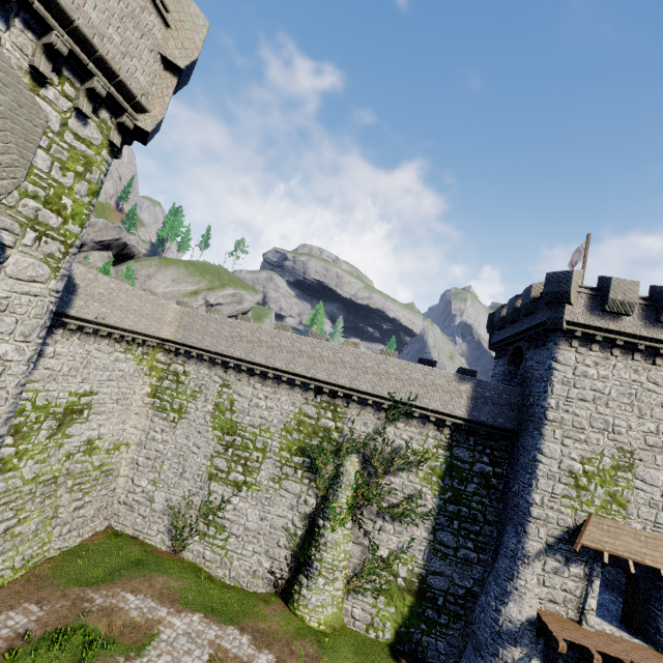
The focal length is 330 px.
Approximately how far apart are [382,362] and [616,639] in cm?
1693

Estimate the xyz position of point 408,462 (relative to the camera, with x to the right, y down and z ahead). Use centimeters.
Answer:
(479, 813, 2058)

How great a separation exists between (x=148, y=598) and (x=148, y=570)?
2.08 metres

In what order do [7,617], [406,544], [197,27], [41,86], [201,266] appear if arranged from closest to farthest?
[41,86], [197,27], [7,617], [406,544], [201,266]

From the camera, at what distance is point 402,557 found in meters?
20.0

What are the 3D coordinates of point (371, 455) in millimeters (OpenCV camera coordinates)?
(2517, 7813, 20922)

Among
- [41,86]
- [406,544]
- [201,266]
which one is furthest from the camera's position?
[201,266]

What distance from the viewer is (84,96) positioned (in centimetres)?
766

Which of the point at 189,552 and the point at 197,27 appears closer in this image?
the point at 197,27

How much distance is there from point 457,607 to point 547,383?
45.6 ft

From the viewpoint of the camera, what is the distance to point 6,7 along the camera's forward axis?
240 inches

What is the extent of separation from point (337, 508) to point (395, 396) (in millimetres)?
7720

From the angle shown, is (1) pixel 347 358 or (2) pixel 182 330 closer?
(1) pixel 347 358

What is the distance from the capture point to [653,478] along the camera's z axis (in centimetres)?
1644

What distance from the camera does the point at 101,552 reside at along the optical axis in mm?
19547

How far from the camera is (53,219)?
25.3 ft

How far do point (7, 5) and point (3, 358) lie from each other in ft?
22.5

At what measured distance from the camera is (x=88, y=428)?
66.2ft

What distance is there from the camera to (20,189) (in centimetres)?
695

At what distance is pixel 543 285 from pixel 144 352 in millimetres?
26802

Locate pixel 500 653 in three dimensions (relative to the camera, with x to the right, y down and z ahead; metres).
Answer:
(8.06, 15.31, 15.78)

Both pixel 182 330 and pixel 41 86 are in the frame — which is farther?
pixel 182 330

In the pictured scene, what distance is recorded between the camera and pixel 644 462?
16.6 m
